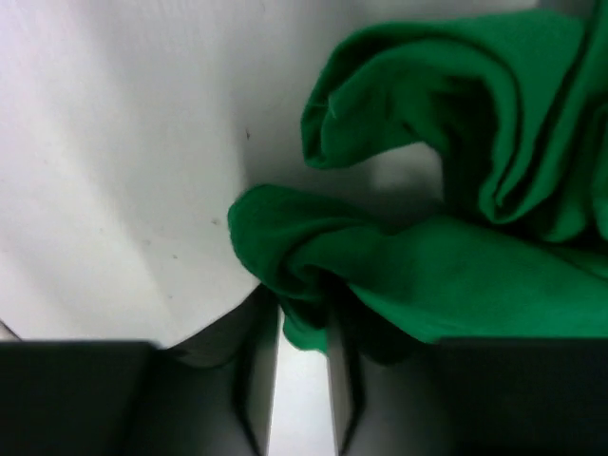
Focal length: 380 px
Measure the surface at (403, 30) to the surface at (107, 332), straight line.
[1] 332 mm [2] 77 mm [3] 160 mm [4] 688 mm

3

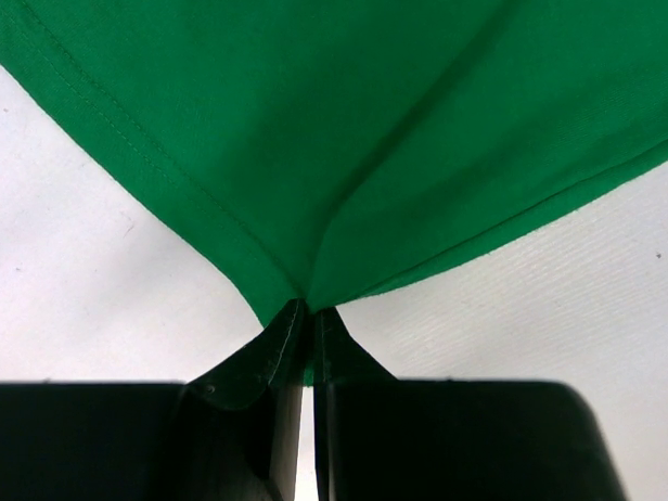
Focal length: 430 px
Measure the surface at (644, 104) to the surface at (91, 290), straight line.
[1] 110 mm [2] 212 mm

2

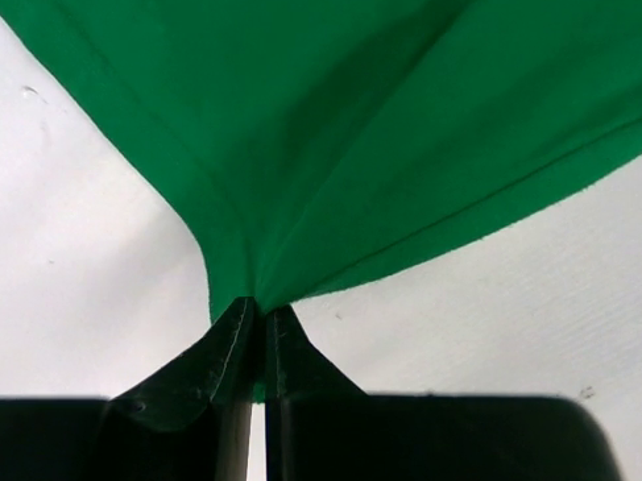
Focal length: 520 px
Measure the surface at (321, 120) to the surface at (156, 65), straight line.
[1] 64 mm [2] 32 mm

1

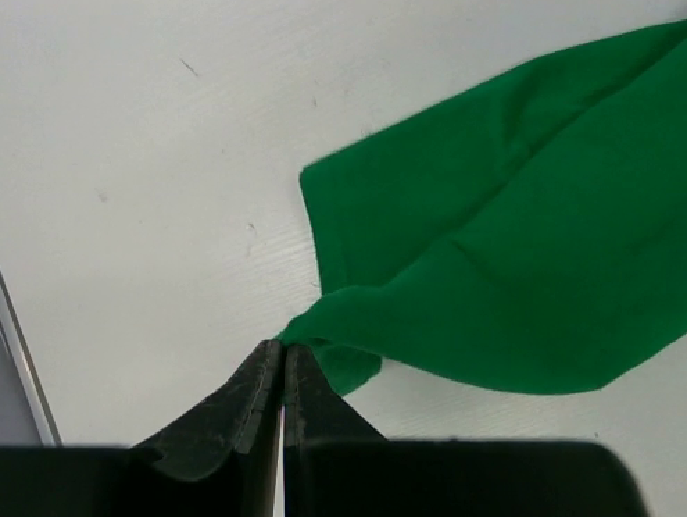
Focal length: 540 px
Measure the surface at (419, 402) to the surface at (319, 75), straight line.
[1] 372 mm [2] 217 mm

2

